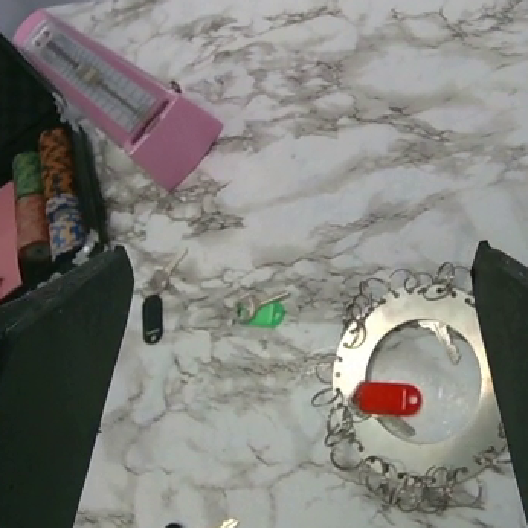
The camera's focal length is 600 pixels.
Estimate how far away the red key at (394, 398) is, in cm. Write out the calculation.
True size: about 5.1 cm
Edges: (353, 396), (421, 400)
Size in pixels = sqrt((421 - 353)^2 + (400 - 396)^2) = 68 px
Distance = focal length * true size / size in pixels = 600 * 5.1 / 68 = 45.0 cm
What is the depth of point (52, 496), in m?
0.105
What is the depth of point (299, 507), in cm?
43.0
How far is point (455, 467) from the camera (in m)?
0.397
